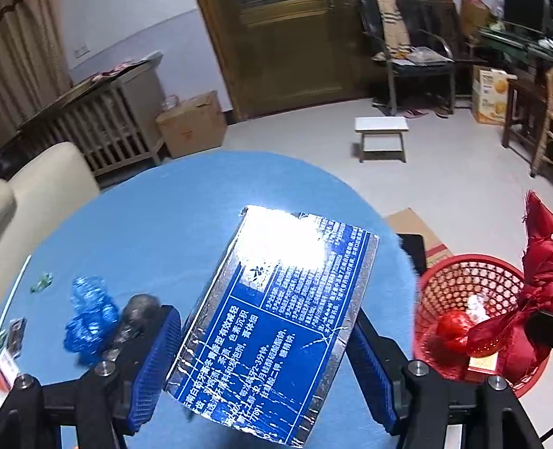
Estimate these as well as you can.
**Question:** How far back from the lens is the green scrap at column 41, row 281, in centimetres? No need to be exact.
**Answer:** 48 cm

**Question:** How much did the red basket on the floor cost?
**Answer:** The photo doesn't show what the basket cost, so I can't tell.

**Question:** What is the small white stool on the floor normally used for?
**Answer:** Sitting on

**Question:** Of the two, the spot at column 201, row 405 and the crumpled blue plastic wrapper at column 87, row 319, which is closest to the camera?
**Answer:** The spot at column 201, row 405

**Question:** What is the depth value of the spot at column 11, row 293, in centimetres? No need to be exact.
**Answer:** 49 cm

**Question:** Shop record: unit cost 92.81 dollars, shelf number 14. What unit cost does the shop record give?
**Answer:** 92.81 dollars

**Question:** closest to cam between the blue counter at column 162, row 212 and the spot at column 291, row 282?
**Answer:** The spot at column 291, row 282

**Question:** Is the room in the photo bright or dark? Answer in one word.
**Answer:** Bright

